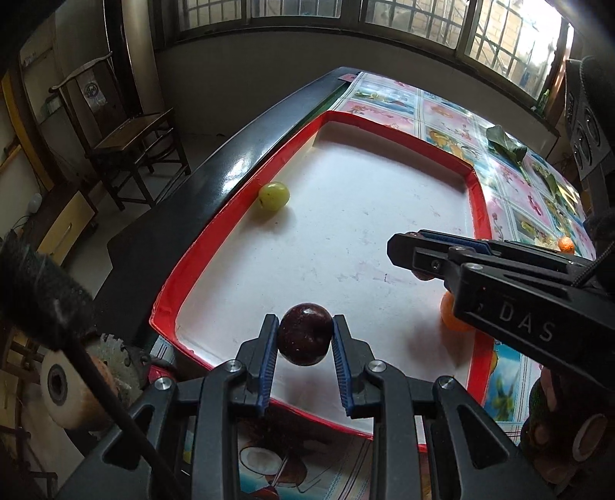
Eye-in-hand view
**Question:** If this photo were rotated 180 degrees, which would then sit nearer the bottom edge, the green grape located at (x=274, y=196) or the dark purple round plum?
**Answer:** The green grape

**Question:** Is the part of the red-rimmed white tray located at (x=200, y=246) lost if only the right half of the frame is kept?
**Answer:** Yes

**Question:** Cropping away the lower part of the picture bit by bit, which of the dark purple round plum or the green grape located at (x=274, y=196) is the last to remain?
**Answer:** The green grape

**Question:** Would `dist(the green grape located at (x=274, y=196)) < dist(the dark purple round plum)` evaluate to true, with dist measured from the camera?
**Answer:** No

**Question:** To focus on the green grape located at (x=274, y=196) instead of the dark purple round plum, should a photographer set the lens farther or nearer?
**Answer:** Farther

